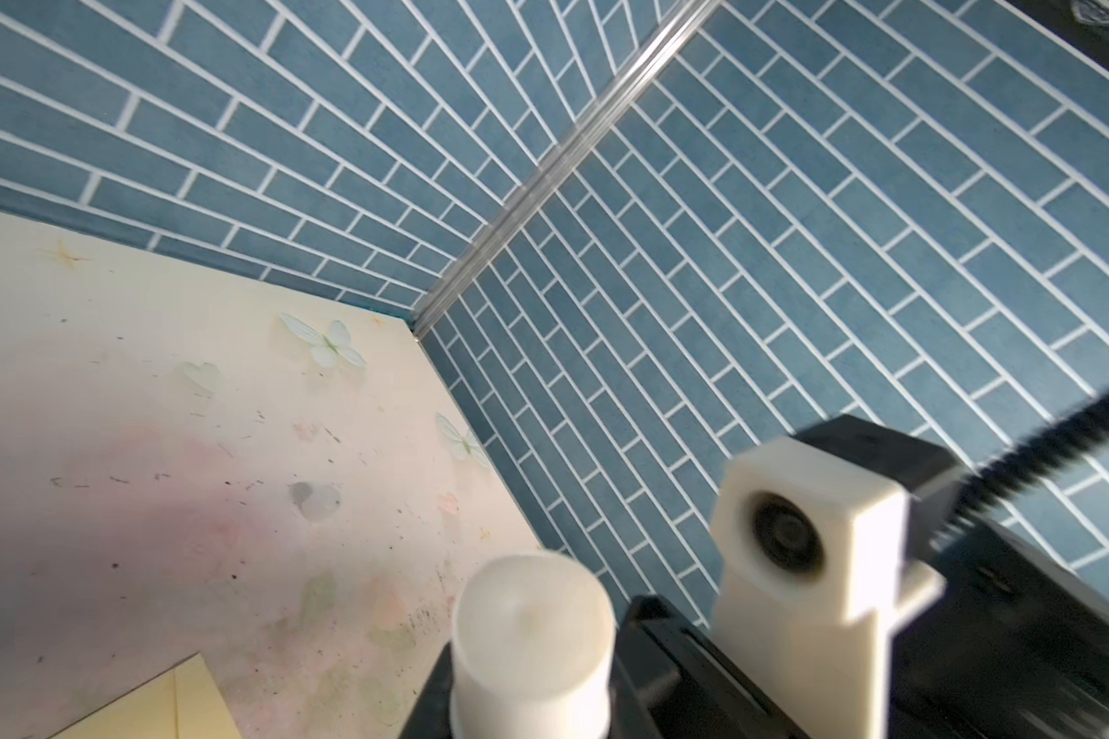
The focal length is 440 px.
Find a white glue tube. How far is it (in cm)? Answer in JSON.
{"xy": [534, 617], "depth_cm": 6.1}
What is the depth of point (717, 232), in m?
0.63
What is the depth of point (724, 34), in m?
0.62
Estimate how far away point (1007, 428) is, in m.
0.50
